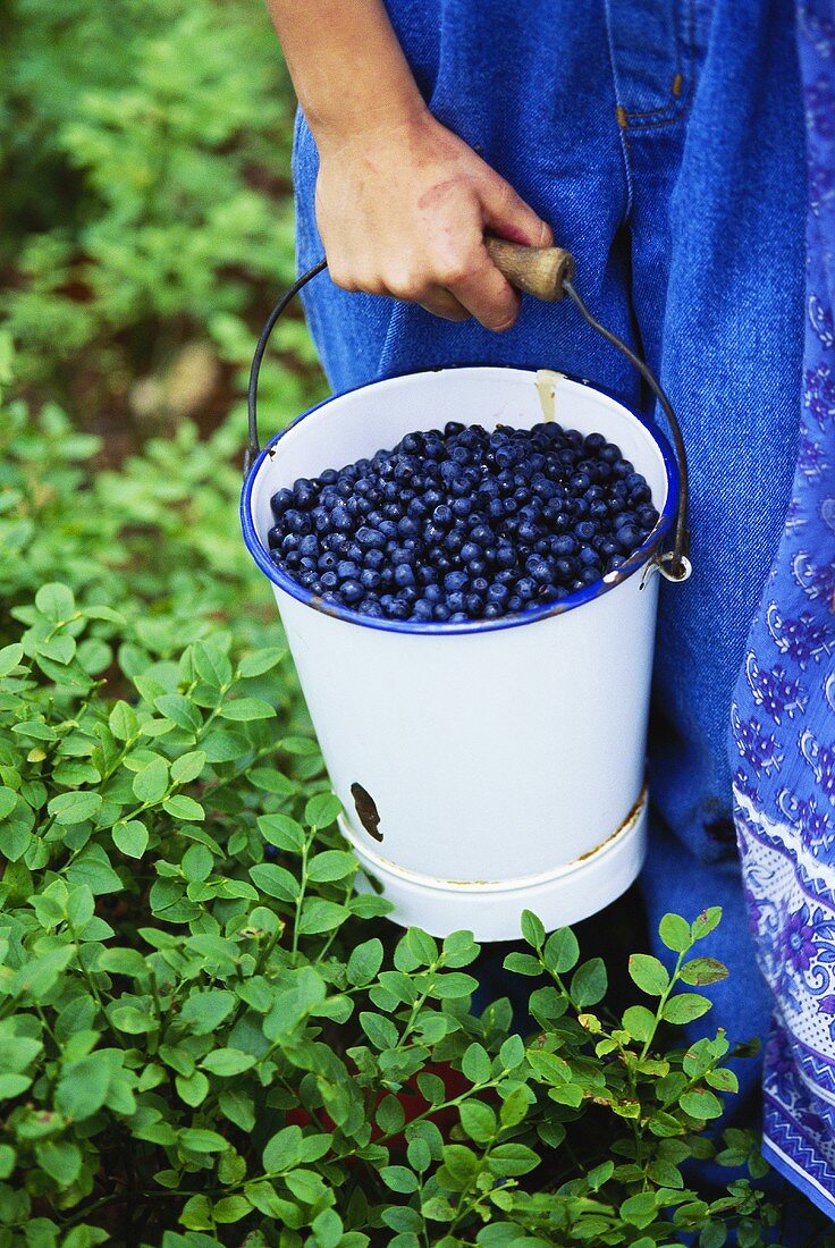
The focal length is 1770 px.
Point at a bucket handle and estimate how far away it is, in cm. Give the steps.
Position in the image: (543, 286)
Endpoints: (296, 283), (674, 413)
Span in pixels = √((674 - 296)² + (413 - 283)²) = 400 px
Physical span ≈ 17.9 cm
Distance = focal length · physical span / span in pixels = 1770 · 17.9 / 400 = 79.2 cm
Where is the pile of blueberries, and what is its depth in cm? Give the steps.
Position in the image: (463, 523)
Endpoints: (272, 546), (650, 500)
Span in pixels = √((650 - 272)² + (546 - 500)²) = 381 px
Physical span ≈ 17.6 cm
Distance = focal length · physical span / span in pixels = 1770 · 17.6 / 381 = 81.8 cm
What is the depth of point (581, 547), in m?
0.81
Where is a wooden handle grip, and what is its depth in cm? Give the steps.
Position in the image: (533, 267)
Endpoints: (485, 244), (570, 281)
Span in pixels = √((570 - 485)² + (281 - 244)²) = 93 px
Physical span ≈ 4.1 cm
Distance = focal length · physical span / span in pixels = 1770 · 4.1 / 93 = 78.0 cm
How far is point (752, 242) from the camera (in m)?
0.76
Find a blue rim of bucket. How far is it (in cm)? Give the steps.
Position in the image: (465, 626)
Endpoints: (245, 545), (675, 511)
Span in pixels = √((675 - 245)² + (545 - 511)²) = 431 px
Physical span ≈ 18.8 cm
Distance = focal length · physical span / span in pixels = 1770 · 18.8 / 431 = 77.2 cm
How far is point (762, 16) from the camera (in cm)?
70.8
